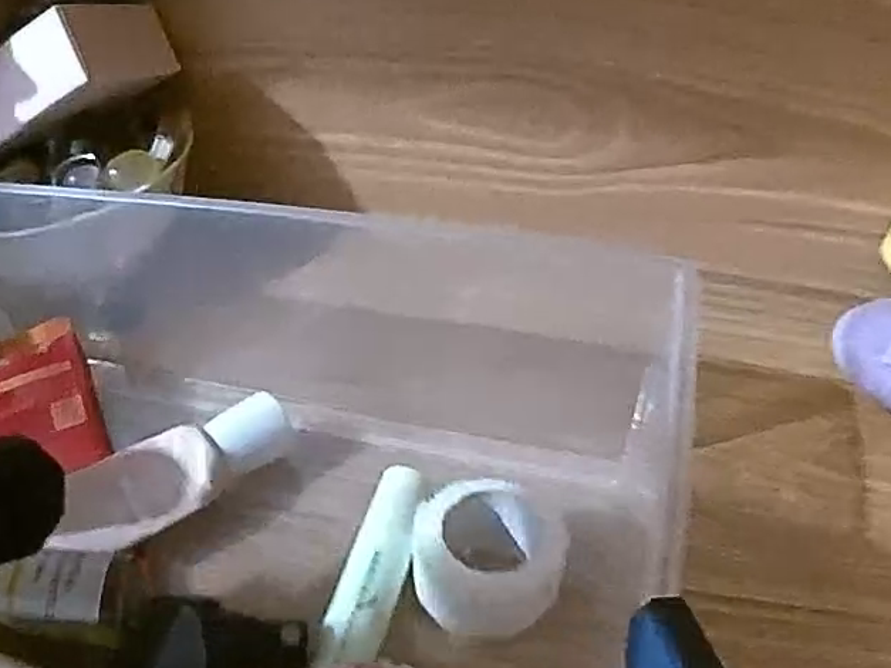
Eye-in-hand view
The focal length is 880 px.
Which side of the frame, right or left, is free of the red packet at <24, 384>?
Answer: Right.
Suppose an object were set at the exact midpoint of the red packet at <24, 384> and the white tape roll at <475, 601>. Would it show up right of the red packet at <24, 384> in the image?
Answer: Yes.
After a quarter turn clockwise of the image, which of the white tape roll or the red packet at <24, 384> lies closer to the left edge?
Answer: The white tape roll.
